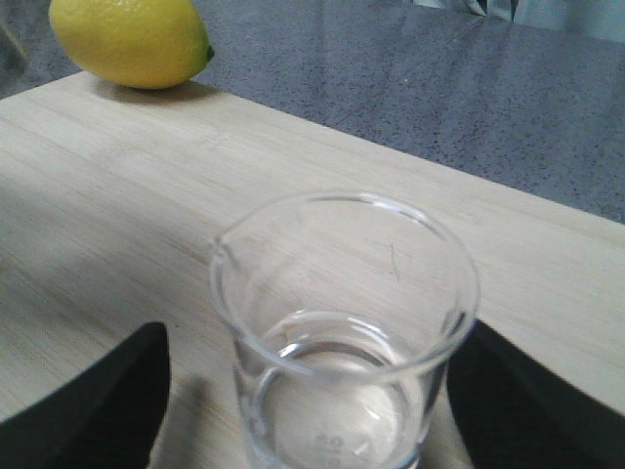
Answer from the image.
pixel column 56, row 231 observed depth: 7.4in
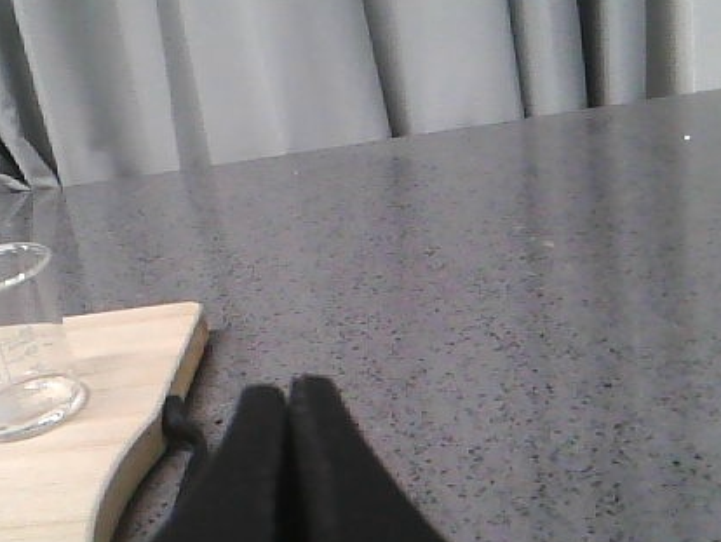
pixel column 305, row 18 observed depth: 26.9in
